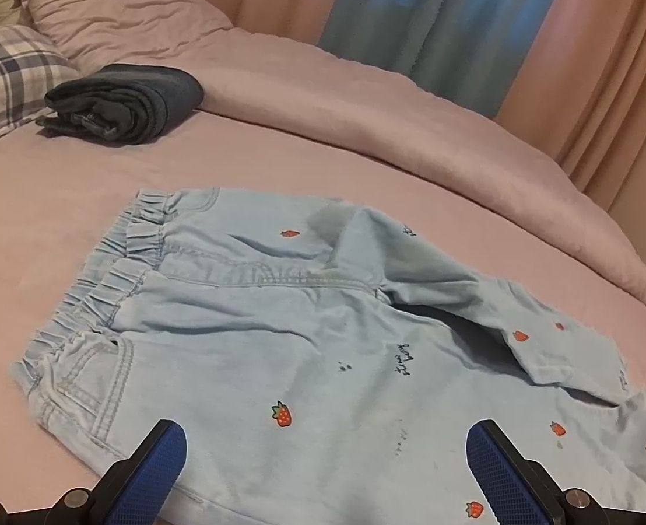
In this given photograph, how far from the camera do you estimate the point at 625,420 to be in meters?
0.273

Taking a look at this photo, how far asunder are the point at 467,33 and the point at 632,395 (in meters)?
1.303

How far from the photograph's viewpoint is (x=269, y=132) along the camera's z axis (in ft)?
1.939

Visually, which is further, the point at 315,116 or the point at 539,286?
the point at 315,116

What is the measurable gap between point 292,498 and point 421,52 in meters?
1.432

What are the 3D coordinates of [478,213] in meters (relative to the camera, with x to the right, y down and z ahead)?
(0.266, -0.090, 0.586)

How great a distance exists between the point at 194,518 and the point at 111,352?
3.93 inches

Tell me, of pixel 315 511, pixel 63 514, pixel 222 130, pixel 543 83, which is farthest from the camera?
pixel 543 83

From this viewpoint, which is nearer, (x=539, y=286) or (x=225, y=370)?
(x=225, y=370)

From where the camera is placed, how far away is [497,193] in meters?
0.608

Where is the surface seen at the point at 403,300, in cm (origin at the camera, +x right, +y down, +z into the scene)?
(6.1, 2.8, 27.2)

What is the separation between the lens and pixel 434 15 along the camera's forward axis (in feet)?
3.522

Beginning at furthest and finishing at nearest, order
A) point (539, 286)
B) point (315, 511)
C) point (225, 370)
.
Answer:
point (539, 286)
point (225, 370)
point (315, 511)

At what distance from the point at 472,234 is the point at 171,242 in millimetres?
410

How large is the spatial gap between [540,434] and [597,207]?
902 mm

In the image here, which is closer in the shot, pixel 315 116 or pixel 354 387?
pixel 354 387

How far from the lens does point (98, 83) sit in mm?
381

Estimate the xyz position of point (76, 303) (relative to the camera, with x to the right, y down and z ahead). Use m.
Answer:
(-0.161, 0.020, 0.197)

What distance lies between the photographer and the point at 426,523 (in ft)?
0.501

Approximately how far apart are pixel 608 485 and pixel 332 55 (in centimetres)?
128.7

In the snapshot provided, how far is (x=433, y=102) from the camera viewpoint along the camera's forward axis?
3.318ft

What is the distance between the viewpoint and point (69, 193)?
0.302 m

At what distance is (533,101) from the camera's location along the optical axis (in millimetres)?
1180
